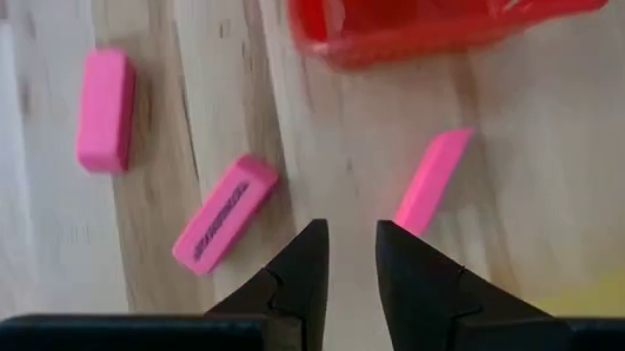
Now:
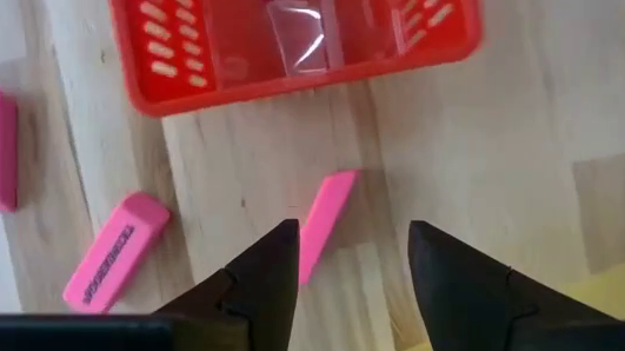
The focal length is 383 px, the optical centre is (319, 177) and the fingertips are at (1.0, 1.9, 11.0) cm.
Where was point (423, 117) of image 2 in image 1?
[518, 87]
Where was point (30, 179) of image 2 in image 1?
[142, 142]
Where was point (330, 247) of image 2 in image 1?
[439, 208]
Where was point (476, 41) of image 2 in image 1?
out of view
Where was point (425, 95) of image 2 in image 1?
[520, 67]
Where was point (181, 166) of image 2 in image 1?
[290, 130]
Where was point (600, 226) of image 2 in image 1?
out of view
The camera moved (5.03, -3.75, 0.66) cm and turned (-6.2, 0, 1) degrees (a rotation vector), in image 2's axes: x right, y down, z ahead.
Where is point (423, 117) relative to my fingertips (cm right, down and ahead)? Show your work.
In image 1: (518, 87)
Lens distortion: small
With the camera's turn undone = (518, 87) rotated by (6.2, 0, -1) degrees = (522, 38)
Parallax in x = 522 - 423 = 99 px
Pixels from centre = 522 - 319 = 203 px
Depth = (focal length · move right - pixels from centre · move ahead) / parallax = (383 · 5.03 - 203 · 0.66) / 99 = (1926.49 - 133.98) / 99 = 1792.51 / 99 = 18.1 cm
Right of the camera = (x - centre x) · depth / focal length = (423 - 319) · 18.1 / 383 = 4.9 cm
Down from the camera = (y - centre y) · depth / focal length = (117 - 177) · 18.1 / 383 = -2.8 cm
Offset = (right, down, depth) - fingertips = (4.9, -2.8, 18.1) - (1.0, 1.9, 11.0) = (3.9, -4.7, 7.1) cm
Between the fingers? no
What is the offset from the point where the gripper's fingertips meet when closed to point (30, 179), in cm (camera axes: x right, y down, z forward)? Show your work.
In image 1: (142, 142)
Lens distortion: small
With the camera's turn undone = (142, 142) rotated by (6.2, 0, -1) degrees = (138, 103)
Parallax in x = 138 - 30 = 108 px
Pixels from centre = 138 - 319 = -181 px
Depth = (focal length · move right - pixels from centre · move ahead) / parallax = (383 · 5.03 - (-181) · 0.66) / 108 = (1926.49 - (-119.46)) / 108 = 2045.95 / 108 = 18.9 cm
Right of the camera ≈ -14.5 cm
Down from the camera ≈ 0.1 cm
Offset = (right, down, depth) - fingertips = (-14.5, 0.1, 18.9) - (1.0, 1.9, 11.0) = (-15.5, -1.8, 7.9) cm
Between the fingers? no
